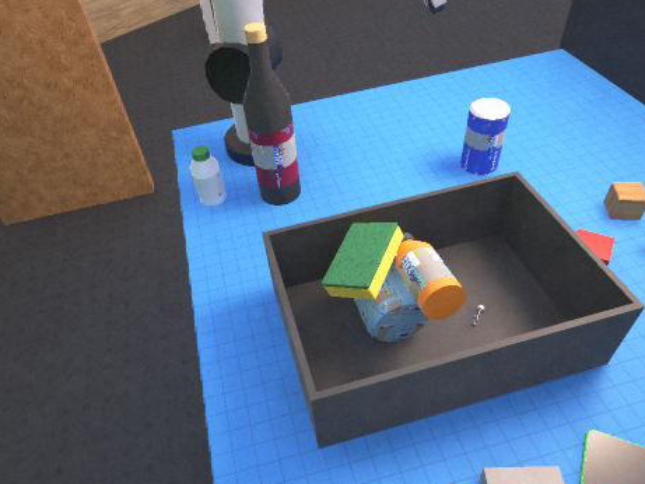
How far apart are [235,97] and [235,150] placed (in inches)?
4.47

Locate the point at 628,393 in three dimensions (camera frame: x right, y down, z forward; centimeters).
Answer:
(37.0, 18.4, 61.1)

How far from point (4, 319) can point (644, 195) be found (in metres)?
1.745

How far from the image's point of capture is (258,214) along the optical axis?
887 millimetres

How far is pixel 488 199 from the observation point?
0.749 meters

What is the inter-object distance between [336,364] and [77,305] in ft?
4.084

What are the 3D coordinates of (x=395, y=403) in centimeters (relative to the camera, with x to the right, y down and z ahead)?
(8.1, 18.1, 55.4)

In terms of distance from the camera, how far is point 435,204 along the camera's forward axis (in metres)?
0.725

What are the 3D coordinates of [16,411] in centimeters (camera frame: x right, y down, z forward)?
(-84.9, 47.1, 133.7)

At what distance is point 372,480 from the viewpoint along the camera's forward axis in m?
0.555

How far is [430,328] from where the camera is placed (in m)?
0.692

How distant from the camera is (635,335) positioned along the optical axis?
0.669m

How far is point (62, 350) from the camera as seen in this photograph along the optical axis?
147.4cm

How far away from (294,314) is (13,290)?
1.384 meters

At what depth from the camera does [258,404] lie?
0.627 metres

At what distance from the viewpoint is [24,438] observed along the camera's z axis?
1.281 meters
